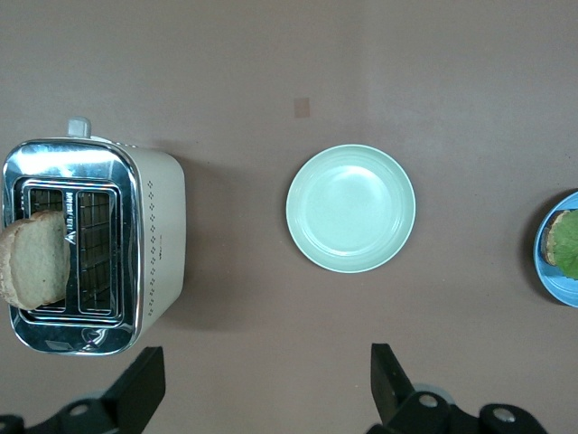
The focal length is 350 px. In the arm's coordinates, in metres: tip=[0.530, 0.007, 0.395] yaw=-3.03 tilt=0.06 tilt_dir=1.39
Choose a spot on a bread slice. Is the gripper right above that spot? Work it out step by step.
Bread slice: at (34, 249)
Spot straight below the gripper: (289, 226)
Gap right in the image ~ -0.268 m
Gap up in the image ~ 0.009 m, after correcting for the viewing angle (in raw pixels, the point is below the landing spot)
Image right, in the arm's axes = (cos(yaw), sin(yaw)) = (cos(-3.03), sin(-3.03)) = (-0.994, -0.111)
Image up, in the arm's axes = (-sin(yaw), cos(yaw)) = (0.111, -0.994)
Move = gap right * image right + gap up * image up = -0.268 * (-0.994, -0.111) + 0.009 * (0.111, -0.994) = (0.267, 0.021) m
Target = tip + move = (0.530, 0.007) + (0.267, 0.021) = (0.797, 0.028) m
Length of the move = sqrt(0.267**2 + 0.021**2) = 0.268 m
Lined up (within 0.02 m)? 0.268 >= 0.02, so no
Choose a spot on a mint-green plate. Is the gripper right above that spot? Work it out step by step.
Mint-green plate: at (349, 198)
Spot straight below the gripper: (289, 226)
Gap right in the image ~ 0.095 m
Gap up in the image ~ 0.041 m
Image right, in the arm's axes = (cos(yaw), sin(yaw)) = (cos(-3.03), sin(-3.03)) = (-0.994, -0.111)
Image up, in the arm's axes = (-sin(yaw), cos(yaw)) = (0.111, -0.994)
Move = gap right * image right + gap up * image up = 0.095 * (-0.994, -0.111) + 0.041 * (0.111, -0.994) = (-0.090, -0.051) m
Target = tip + move = (0.530, 0.007) + (-0.090, -0.051) = (0.440, -0.044) m
Length of the move = sqrt((-0.090)**2 + (-0.051)**2) = 0.103 m
Lined up (within 0.02 m)? 0.103 >= 0.02, so no
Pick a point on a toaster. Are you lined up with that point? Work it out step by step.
Toaster: at (117, 193)
Spot straight below the gripper: (289, 226)
Gap right in the image ~ -0.181 m
Gap up in the image ~ 0.065 m
Image right, in the arm's axes = (cos(yaw), sin(yaw)) = (cos(-3.03), sin(-3.03)) = (-0.994, -0.111)
Image up, in the arm's axes = (-sin(yaw), cos(yaw)) = (0.111, -0.994)
Move = gap right * image right + gap up * image up = -0.181 * (-0.994, -0.111) + 0.065 * (0.111, -0.994) = (0.187, -0.045) m
Target = tip + move = (0.530, 0.007) + (0.187, -0.045) = (0.717, -0.038) m
Length of the move = sqrt(0.187**2 + (-0.045)**2) = 0.192 m
Lined up (within 0.02 m)? 0.192 >= 0.02, so no
